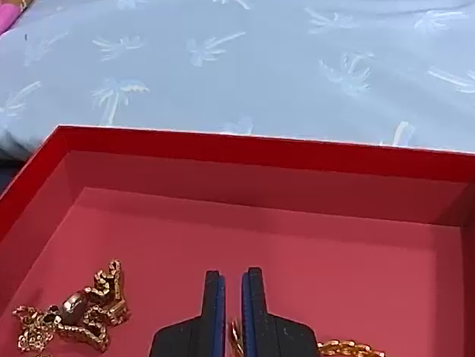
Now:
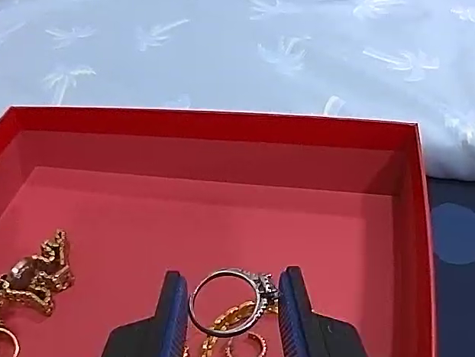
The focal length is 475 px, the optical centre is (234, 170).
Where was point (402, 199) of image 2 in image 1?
[474, 233]
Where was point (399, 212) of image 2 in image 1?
[470, 246]
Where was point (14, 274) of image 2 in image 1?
[66, 308]
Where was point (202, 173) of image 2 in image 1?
[265, 200]
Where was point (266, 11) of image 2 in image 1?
[324, 25]
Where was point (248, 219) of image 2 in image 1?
[314, 251]
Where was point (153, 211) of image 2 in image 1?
[214, 240]
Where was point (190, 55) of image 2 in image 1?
[248, 72]
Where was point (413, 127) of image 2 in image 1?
out of view
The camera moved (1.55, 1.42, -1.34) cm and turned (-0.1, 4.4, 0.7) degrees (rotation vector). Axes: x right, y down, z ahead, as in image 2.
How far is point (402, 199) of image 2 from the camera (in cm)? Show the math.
Same point in image 1: (474, 233)
Lens distortion: too large to triangulate
Depth ≈ 23.2 cm
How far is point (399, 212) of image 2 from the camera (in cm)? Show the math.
Same point in image 1: (470, 246)
Lens distortion: too large to triangulate
Depth ≈ 23.7 cm
